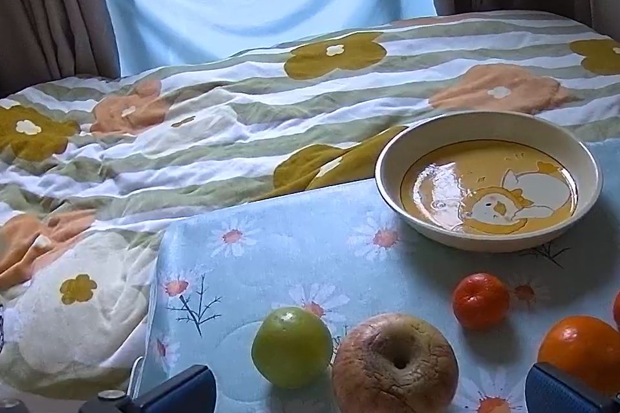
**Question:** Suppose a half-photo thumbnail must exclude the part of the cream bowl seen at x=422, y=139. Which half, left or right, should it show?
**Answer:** left

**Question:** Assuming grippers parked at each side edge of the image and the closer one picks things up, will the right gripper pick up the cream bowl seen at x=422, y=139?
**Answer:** yes

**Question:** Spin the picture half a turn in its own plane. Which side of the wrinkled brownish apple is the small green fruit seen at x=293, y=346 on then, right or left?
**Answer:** right

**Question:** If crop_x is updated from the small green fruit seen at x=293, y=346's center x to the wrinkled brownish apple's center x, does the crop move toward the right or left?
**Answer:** right

